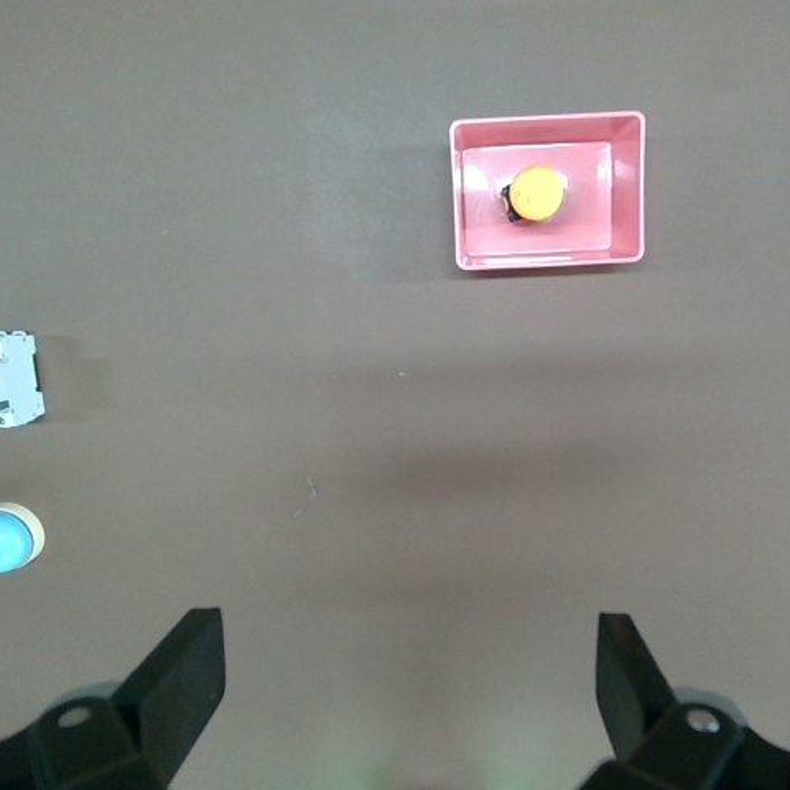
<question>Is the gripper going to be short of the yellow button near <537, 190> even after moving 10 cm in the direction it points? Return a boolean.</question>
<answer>true</answer>
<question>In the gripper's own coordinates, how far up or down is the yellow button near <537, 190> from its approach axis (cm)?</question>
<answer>17.4 cm up</answer>
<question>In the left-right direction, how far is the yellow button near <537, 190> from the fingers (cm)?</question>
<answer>7.1 cm to the right</answer>
